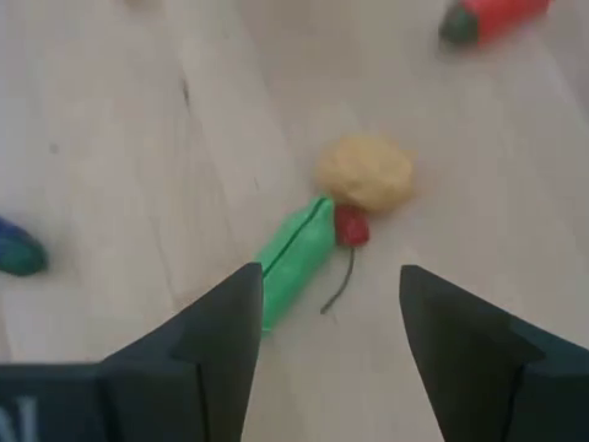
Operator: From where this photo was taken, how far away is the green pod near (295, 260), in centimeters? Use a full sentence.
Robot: In camera coordinates, the green pod near (295, 260) has a depth of 20.6 cm.
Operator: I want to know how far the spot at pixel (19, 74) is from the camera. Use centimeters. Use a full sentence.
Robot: The spot at pixel (19, 74) lies at roughly 26.7 cm from the camera.
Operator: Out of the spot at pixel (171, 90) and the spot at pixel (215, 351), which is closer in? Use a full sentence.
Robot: In the depth comparison of the spot at pixel (171, 90) and the spot at pixel (215, 351), the closer one is the spot at pixel (215, 351).
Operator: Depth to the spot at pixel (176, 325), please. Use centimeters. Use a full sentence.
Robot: From the viewpoint of this photo, the spot at pixel (176, 325) is 6.8 cm away.
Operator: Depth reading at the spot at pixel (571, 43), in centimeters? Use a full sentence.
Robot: The spot at pixel (571, 43) lies at roughly 26.5 cm from the camera.
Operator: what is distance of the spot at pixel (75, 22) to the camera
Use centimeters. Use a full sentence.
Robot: In this image, the depth of the spot at pixel (75, 22) is roughly 27.5 cm.
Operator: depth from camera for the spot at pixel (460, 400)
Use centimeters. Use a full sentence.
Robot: From the lens, the spot at pixel (460, 400) is about 7.4 cm away.
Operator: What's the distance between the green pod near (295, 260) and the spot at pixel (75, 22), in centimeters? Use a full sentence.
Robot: A string stretched from the green pod near (295, 260) to the spot at pixel (75, 22) would measure 23.2 cm.
